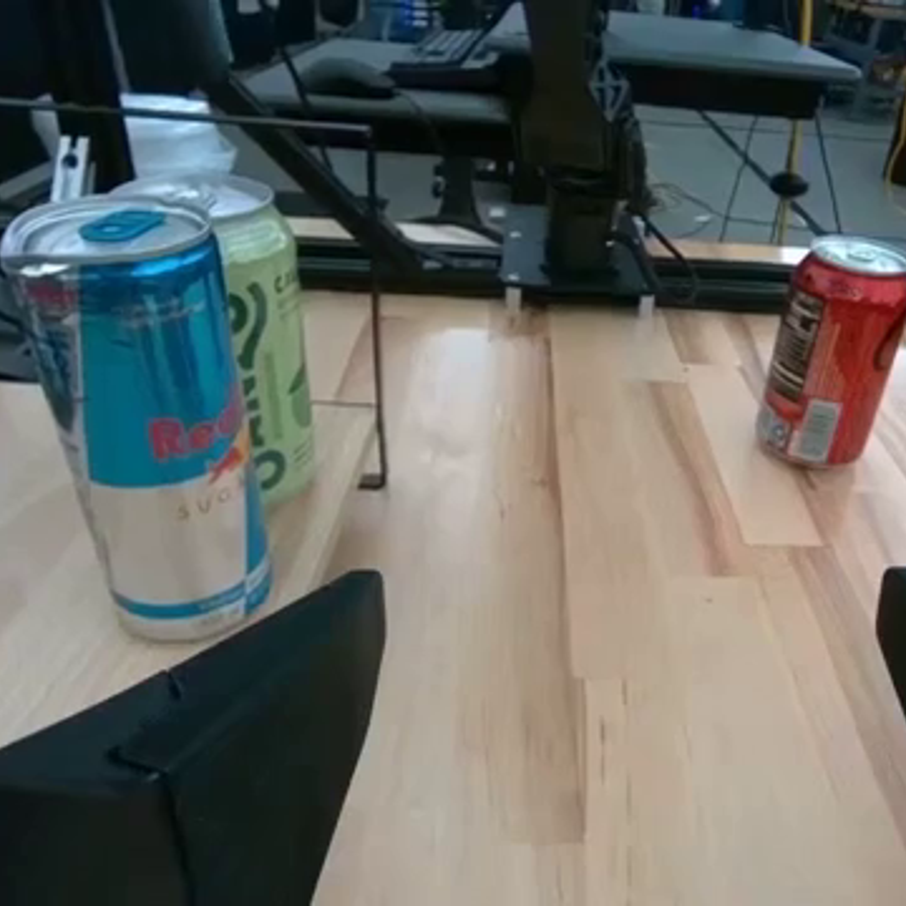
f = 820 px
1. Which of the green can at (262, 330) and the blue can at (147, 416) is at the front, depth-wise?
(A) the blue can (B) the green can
(A) the blue can
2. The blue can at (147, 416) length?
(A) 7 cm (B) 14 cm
(B) 14 cm
